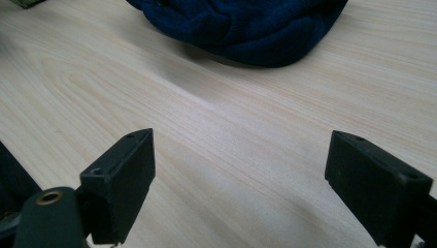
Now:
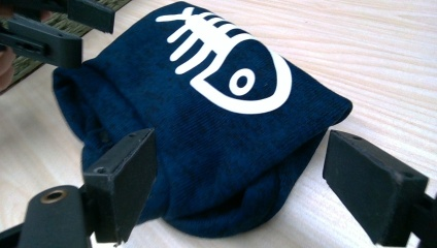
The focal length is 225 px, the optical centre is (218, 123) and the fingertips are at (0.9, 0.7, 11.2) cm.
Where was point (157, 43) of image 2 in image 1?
out of view
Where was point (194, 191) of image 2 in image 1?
[248, 23]
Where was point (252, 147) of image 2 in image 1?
out of view
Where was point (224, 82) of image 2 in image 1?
out of view
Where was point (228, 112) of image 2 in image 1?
out of view
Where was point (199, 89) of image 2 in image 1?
out of view
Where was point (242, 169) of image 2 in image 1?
[287, 8]
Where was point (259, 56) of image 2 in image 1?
out of view
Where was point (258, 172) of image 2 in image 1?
[300, 8]
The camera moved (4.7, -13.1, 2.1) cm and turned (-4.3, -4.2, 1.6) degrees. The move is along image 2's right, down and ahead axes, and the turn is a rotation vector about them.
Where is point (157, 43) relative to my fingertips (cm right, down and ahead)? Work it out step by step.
In image 1: out of view, so can't triangulate
Depth by eye ≈ 20.9 cm
Right of the camera = (x - centre x) · depth / focal length = (157 - 218) · 20.9 / 225 = -5.7 cm
Down from the camera = (y - centre y) · depth / focal length = (43 - 123) · 20.9 / 225 = -7.4 cm
From the fingertips = (right, down, depth) - fingertips = (-5.7, -7.4, 20.9) - (0.9, 0.7, 11.2) = (-6.6, -8.1, 9.7) cm
Between the fingers? no
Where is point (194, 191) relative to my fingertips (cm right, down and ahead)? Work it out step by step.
In image 1: (248, 23)
Lens distortion: small
Corrected for the turn = (248, 23) rotated by (4.3, 4.2, -1.6) degrees = (263, 0)
Parallax in y = 0 - 191 = -191 px
Pixels from centre = 0 - 123 = -123 px
Depth = (focal length · move down - pixels from centre · move ahead) / parallax = (225 · (-13.1) - (-123) · 2.1) / (-191) = (-2947.5 - (-258.3)) / (-191) = -2689.2 / (-191) = 14.1 cm
Right of the camera = (x - centre x) · depth / focal length = (194 - 218) · 14.1 / 225 = -1.5 cm
Down from the camera = (y - centre y) · depth / focal length = (191 - 123) · 14.1 / 225 = 4.3 cm
From the fingertips = (right, down, depth) - fingertips = (-1.5, 4.3, 14.1) - (0.9, 0.7, 11.2) = (-2.4, 3.6, 2.9) cm
Between the fingers? no
